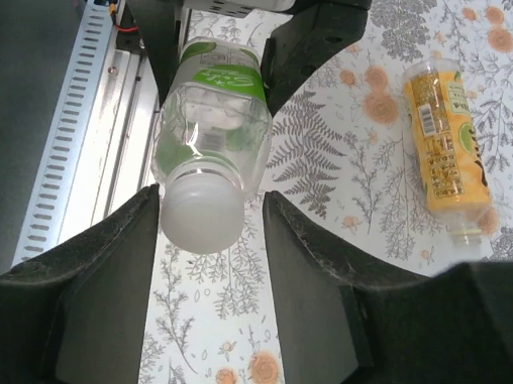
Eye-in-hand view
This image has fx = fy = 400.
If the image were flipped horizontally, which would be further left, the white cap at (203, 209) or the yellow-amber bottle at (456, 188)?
The yellow-amber bottle
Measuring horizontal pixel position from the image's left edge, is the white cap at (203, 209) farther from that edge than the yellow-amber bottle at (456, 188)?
No
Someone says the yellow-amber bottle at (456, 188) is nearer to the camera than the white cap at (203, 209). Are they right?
No
